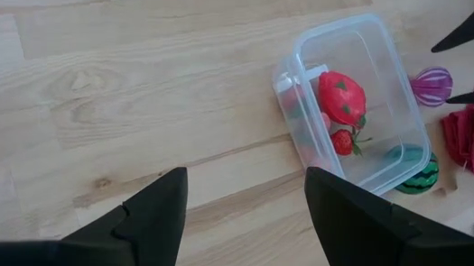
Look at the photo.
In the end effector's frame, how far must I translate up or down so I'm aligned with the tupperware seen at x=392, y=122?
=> down: 47mm
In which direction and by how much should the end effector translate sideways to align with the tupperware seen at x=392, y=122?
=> right: 182mm
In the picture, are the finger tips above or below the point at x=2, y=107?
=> below
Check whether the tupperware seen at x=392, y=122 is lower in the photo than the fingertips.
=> no
